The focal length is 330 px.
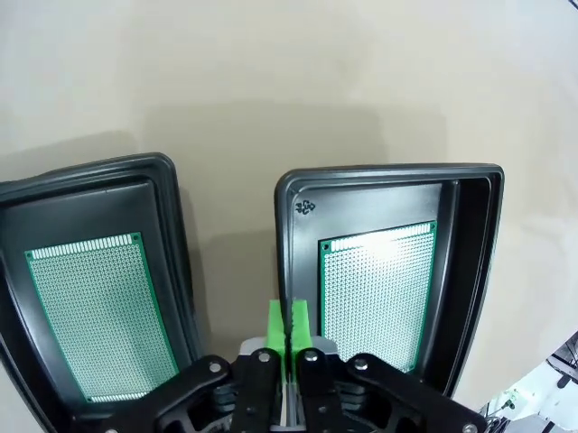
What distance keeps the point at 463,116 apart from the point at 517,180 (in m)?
0.103

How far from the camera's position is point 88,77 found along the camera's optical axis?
14.1 centimetres

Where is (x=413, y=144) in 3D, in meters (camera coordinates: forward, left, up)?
(0.214, -0.087, 0.053)

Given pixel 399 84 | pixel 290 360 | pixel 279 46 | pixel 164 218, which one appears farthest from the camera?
pixel 399 84

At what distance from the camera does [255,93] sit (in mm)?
173

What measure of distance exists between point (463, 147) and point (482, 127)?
3.1 centimetres

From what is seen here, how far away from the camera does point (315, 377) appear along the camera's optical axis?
0.309 ft

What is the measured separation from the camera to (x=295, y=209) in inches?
5.71

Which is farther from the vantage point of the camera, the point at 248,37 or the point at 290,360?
the point at 248,37

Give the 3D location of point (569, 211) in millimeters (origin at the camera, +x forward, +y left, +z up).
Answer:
(321, -378, 12)

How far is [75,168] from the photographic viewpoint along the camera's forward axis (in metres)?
0.126

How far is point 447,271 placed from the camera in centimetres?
18.2

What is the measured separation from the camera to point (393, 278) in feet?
0.569

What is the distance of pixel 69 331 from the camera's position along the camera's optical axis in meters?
0.166

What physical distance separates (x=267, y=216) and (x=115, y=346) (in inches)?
5.18

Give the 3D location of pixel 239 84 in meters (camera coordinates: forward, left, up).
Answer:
(0.170, 0.028, 0.076)

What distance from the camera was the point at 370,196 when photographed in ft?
0.508

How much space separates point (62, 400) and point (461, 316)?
284 mm

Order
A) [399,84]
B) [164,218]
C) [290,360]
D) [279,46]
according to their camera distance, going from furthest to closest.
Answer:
[399,84]
[279,46]
[164,218]
[290,360]

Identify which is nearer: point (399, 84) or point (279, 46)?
point (279, 46)

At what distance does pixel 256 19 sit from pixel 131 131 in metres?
0.096

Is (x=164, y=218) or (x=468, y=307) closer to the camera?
(x=164, y=218)

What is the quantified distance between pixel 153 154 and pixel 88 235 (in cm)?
6.8
